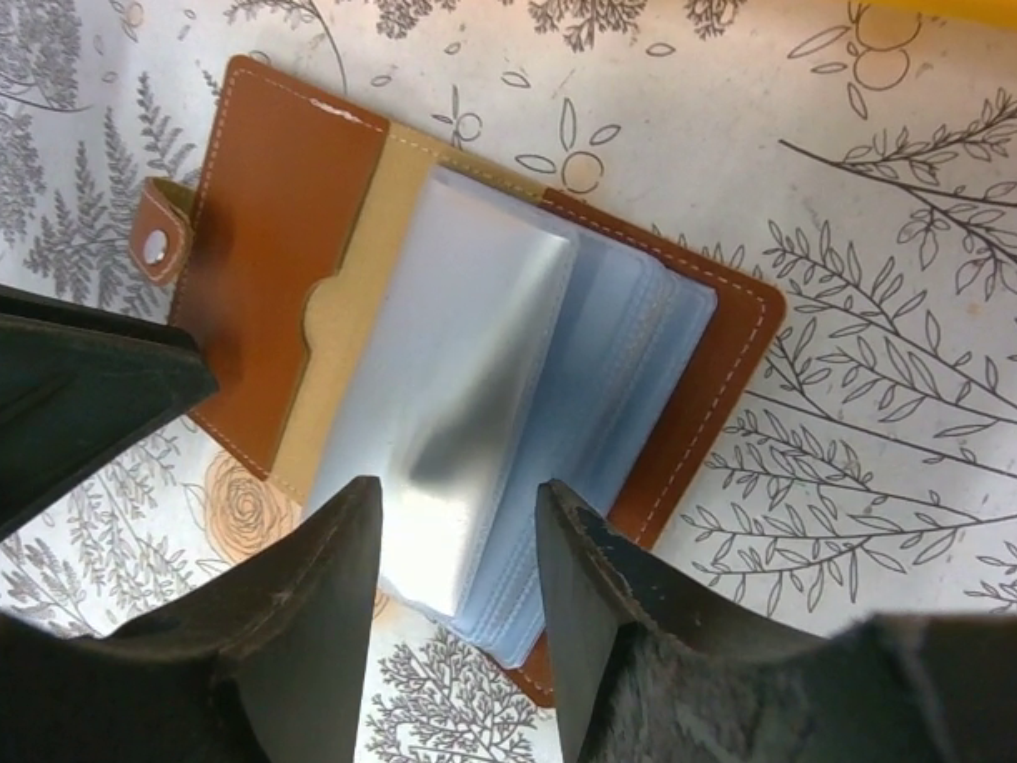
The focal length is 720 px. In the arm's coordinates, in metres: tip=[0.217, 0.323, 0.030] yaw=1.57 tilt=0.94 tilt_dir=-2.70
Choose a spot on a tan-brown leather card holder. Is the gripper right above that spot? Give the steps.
Tan-brown leather card holder: at (315, 167)
Going straight down, the gripper lands at: (472, 492)
Offset right in the picture ~ -0.053 m
Offset up in the picture ~ 0.078 m
Picture right, in the arm's axes = (cos(yaw), sin(yaw)) = (cos(1.57), sin(1.57)) = (0.001, 1.000)
Picture up, in the arm's axes = (-sin(yaw), cos(yaw)) = (-1.000, 0.001)
Move = offset right * picture right + offset up * picture up = -0.053 * (0.001, 1.000) + 0.078 * (-1.000, 0.001) = (-0.078, -0.053) m
Target = tip + move = (0.217, 0.323) + (-0.078, -0.053) = (0.139, 0.270) m
Length of the move = sqrt((-0.078)**2 + (-0.053)**2) = 0.094 m
Lined up (within 0.02 m)? 0.094 >= 0.02, so no
